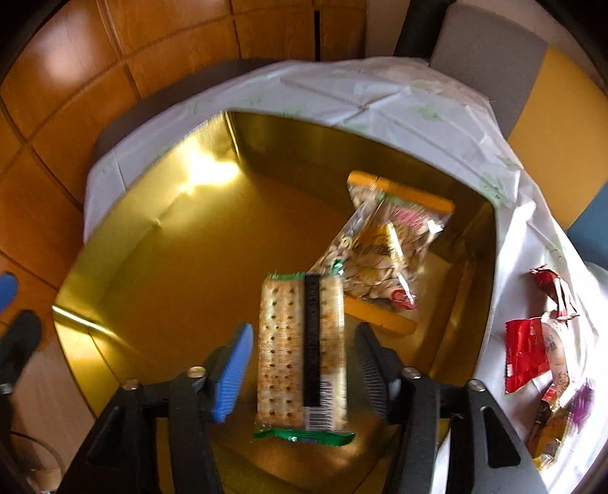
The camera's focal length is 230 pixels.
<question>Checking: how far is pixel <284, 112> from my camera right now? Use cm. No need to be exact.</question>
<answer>Approximately 28 cm</answer>
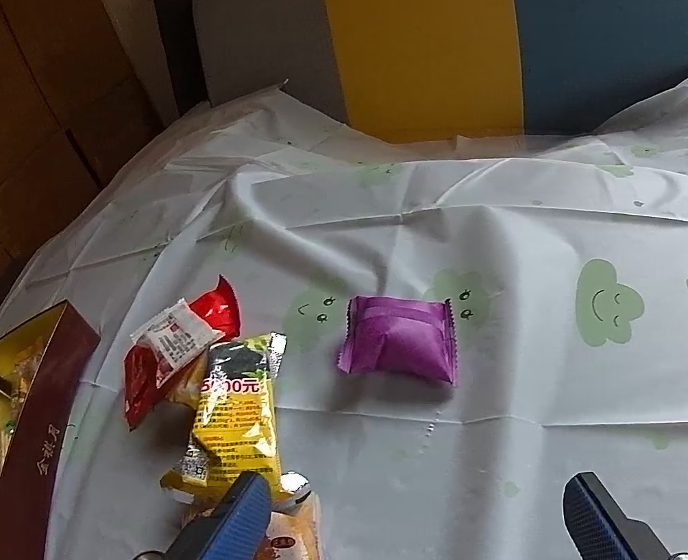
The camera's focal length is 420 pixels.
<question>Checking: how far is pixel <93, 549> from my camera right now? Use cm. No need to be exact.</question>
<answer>Approximately 20 cm</answer>
